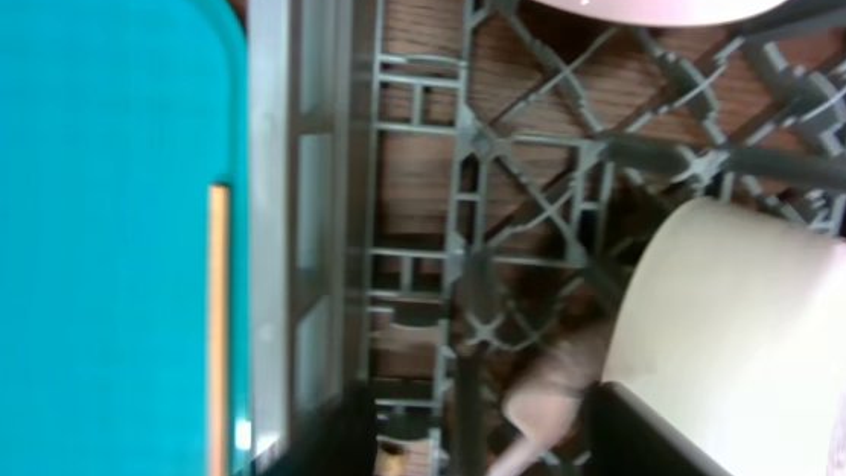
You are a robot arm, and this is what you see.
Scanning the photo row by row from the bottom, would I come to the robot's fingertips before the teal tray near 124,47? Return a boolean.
True.
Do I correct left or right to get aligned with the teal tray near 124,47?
Left.
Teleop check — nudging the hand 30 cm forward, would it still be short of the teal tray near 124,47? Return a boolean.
False
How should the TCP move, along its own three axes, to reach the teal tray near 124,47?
Left 15.0 cm, up 5.4 cm and forward 14.2 cm.
